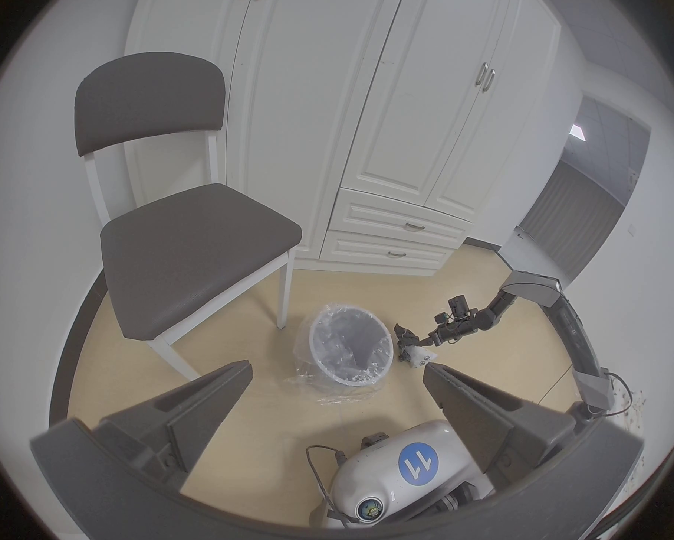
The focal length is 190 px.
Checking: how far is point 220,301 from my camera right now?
I'd say 0.31 m.

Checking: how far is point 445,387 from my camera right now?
I'd say 0.07 m.

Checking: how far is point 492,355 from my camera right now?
I'd say 0.86 m.

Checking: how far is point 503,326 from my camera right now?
I'd say 1.07 m.

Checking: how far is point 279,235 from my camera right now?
I'd say 0.39 m.

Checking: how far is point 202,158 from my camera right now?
I'd say 0.49 m.

